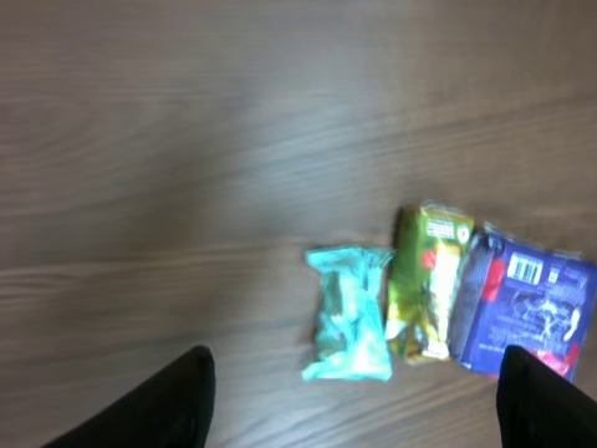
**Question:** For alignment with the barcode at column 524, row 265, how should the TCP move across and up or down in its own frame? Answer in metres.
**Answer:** Right 0.154 m; down 0.116 m.

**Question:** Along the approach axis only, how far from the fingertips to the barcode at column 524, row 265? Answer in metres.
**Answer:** Roughly 0.233 m.

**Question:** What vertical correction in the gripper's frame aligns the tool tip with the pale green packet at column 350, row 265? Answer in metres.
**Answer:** Down 0.112 m.

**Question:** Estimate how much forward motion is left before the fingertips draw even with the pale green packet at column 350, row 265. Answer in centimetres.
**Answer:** Roughly 22.6 cm.

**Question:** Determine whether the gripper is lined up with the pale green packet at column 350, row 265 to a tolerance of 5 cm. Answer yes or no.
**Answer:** No.

